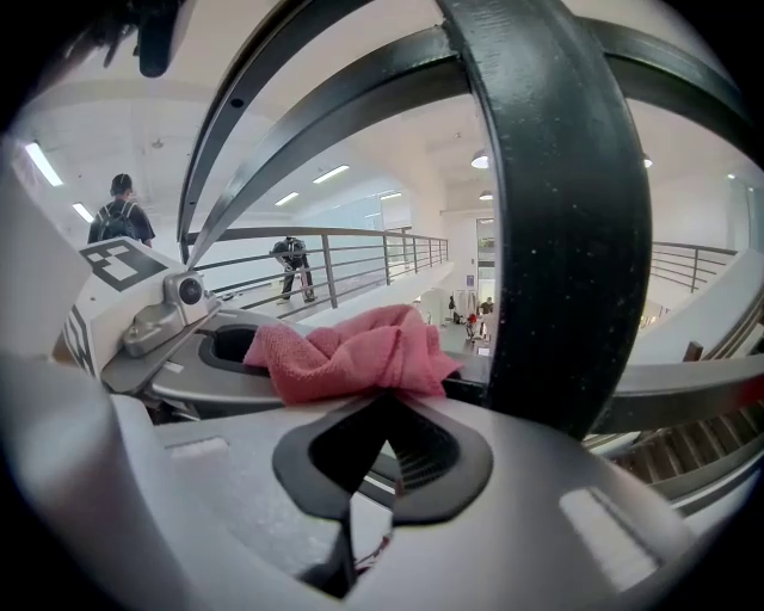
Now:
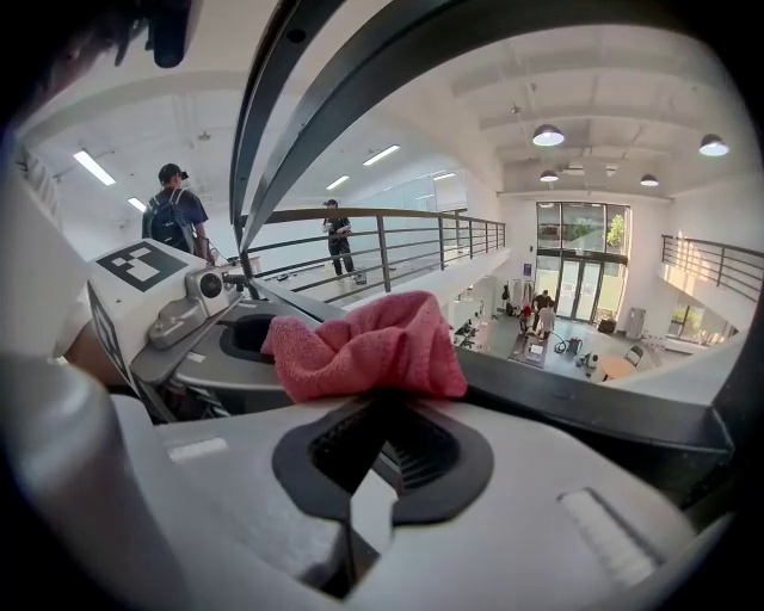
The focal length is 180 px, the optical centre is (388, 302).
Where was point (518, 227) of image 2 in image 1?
[460, 242]
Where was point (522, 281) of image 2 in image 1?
[466, 291]
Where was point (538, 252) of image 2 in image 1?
[480, 264]
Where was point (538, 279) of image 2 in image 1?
[481, 289]
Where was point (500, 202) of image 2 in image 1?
[443, 219]
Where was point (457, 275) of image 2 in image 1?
[404, 288]
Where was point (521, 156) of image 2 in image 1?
[462, 178]
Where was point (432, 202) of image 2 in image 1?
[379, 220]
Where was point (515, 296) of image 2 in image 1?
[460, 305]
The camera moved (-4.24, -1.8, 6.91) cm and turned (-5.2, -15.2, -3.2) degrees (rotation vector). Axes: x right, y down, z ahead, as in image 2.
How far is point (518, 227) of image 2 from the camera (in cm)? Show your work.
In image 1: (460, 242)
Lens distortion: too large to triangulate
Estimated depth ≈ 530.7 cm
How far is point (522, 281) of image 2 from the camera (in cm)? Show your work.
In image 1: (466, 291)
Lens distortion: too large to triangulate
Estimated depth ≈ 562.7 cm
